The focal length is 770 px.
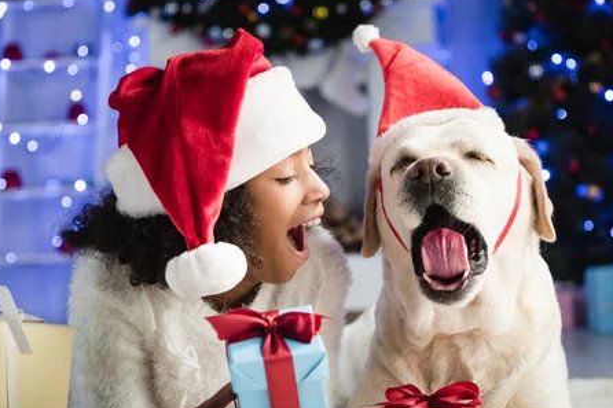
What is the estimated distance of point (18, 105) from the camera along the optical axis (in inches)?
223

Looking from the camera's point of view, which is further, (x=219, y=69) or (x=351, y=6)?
(x=351, y=6)

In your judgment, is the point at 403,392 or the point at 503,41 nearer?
the point at 403,392

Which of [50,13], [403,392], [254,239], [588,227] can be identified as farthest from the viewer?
[50,13]

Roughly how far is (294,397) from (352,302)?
155 inches

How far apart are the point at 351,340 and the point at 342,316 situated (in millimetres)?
525

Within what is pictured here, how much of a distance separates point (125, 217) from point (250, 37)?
0.41 m

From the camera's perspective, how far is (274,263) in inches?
56.9

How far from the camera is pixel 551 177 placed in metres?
4.48

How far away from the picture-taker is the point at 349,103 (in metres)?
5.13

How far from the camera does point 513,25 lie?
4834 mm

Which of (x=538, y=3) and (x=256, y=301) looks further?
(x=538, y=3)

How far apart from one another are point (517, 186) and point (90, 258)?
2.66 feet

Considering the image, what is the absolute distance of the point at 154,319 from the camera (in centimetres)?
137

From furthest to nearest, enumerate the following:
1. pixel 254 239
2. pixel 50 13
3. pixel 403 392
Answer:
1. pixel 50 13
2. pixel 254 239
3. pixel 403 392

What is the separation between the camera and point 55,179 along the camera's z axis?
5.57 m

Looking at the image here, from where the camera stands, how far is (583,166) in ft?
14.6

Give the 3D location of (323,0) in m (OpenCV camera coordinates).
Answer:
(0.11, -1.33, 5.00)

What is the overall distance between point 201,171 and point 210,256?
5.9 inches

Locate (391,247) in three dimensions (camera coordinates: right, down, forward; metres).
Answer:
(0.16, 0.08, 1.46)

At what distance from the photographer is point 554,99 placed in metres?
4.55

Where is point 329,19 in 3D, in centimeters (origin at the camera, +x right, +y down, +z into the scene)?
(15, -120, 499)

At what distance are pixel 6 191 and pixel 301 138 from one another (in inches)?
176
